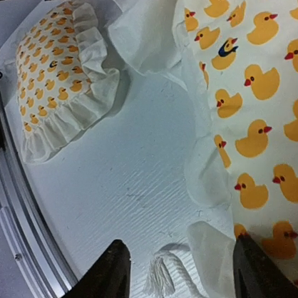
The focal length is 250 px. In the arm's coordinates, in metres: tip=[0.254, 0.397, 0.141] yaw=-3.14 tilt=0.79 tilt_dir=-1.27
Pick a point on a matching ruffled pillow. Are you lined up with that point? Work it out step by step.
Matching ruffled pillow: at (58, 77)
Going straight down, the gripper lands at: (225, 220)
Gap right in the image ≈ -0.184 m
Gap up in the image ≈ 0.162 m
Image right, in the arm's axes = (cos(yaw), sin(yaw)) = (cos(-3.14), sin(-3.14)) = (-1.000, -0.002)
Image up, in the arm's axes = (-sin(yaw), cos(yaw)) = (0.002, -1.000)
Move = gap right * image right + gap up * image up = -0.184 * (-1.000, -0.002) + 0.162 * (0.002, -1.000) = (0.184, -0.162) m
Goal = tip + move = (0.254, 0.397) + (0.184, -0.162) = (0.438, 0.235) m
Distance to move = sqrt(0.184^2 + (-0.162)^2) = 0.245 m
Lined up (within 0.02 m)? 0.245 >= 0.02, so no
